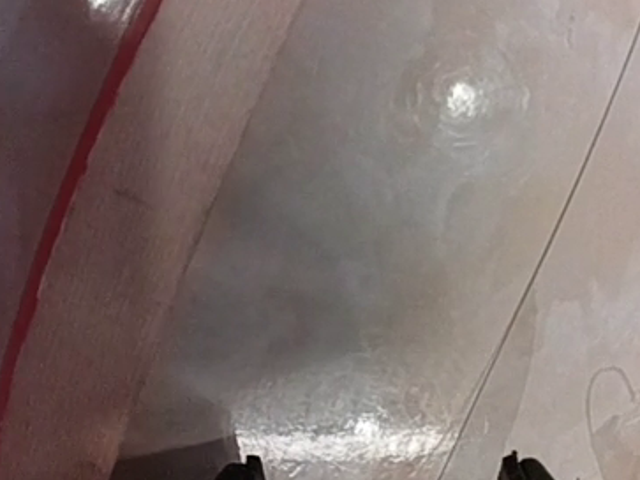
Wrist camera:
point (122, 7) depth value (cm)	8
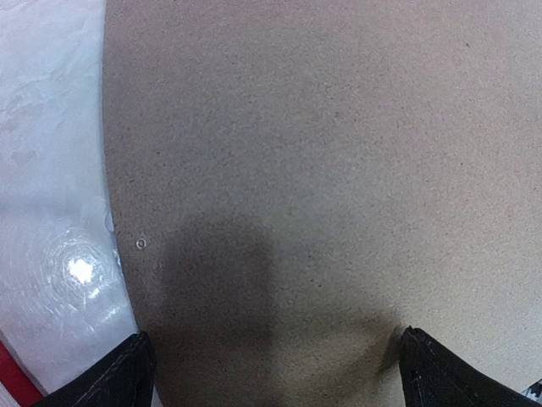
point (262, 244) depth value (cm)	10
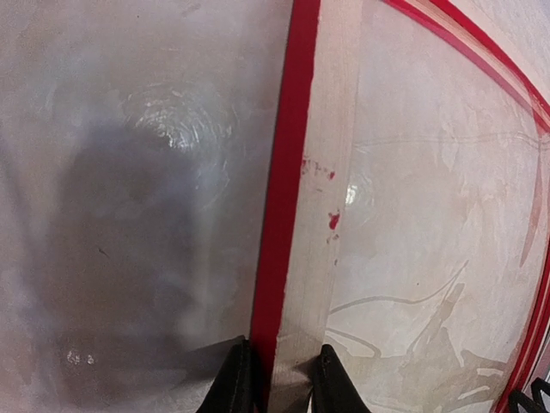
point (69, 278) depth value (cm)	7
